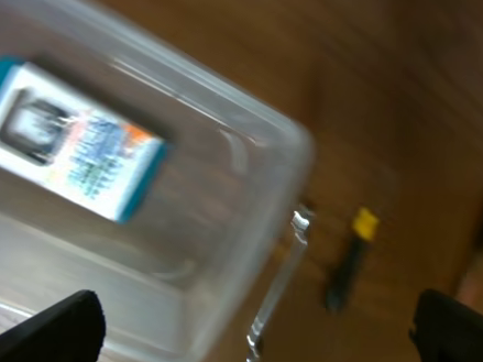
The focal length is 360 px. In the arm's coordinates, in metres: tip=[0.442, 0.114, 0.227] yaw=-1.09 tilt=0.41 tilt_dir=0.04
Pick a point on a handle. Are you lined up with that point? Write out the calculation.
Handle: at (303, 217)
Spot straight below the gripper: (206, 209)
Gap right in the image: about 0.092 m
Gap up in the image: about -0.008 m
Image right, in the arm's axes = (cos(yaw), sin(yaw)) = (cos(-1.09), sin(-1.09)) = (0.462, -0.887)
Image up, in the arm's axes = (-sin(yaw), cos(yaw)) = (0.887, 0.462)
Move = gap right * image right + gap up * image up = 0.092 * (0.462, -0.887) + (-0.008) * (0.887, 0.462) = (0.035, -0.085) m
New position = tip + move = (0.442, 0.114) + (0.035, -0.085) = (0.477, 0.029) m
Distance to move = sqrt(0.035^2 + (-0.085)^2) = 0.092 m
Lined up (within 0.02 m)? 0.092 >= 0.02, so no
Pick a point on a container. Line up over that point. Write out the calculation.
Container: at (4, 243)
Spot straight below the gripper: (206, 209)
Gap right in the image: about -0.172 m
Gap up in the image: about -0.027 m
Image right, in the arm's axes = (cos(yaw), sin(yaw)) = (cos(-1.09), sin(-1.09)) = (0.462, -0.887)
Image up, in the arm's axes = (-sin(yaw), cos(yaw)) = (0.887, 0.462)
Move = gap right * image right + gap up * image up = -0.172 * (0.462, -0.887) + (-0.027) * (0.887, 0.462) = (-0.103, 0.140) m
New position = tip + move = (0.442, 0.114) + (-0.103, 0.140) = (0.339, 0.254) m
Distance to move = sqrt((-0.103)^2 + 0.140^2) = 0.174 m
Already lined up (within 0.02 m)? 0.174 >= 0.02, so no
